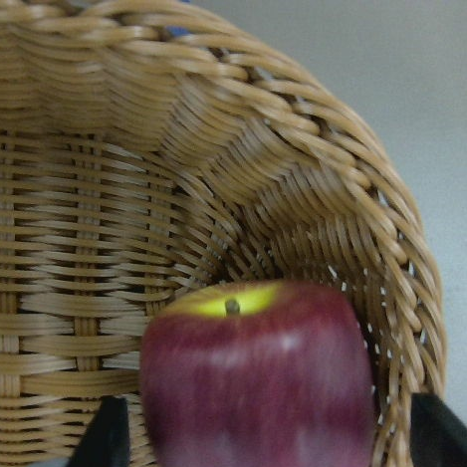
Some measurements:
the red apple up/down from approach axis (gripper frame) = Up: 0.9 in.
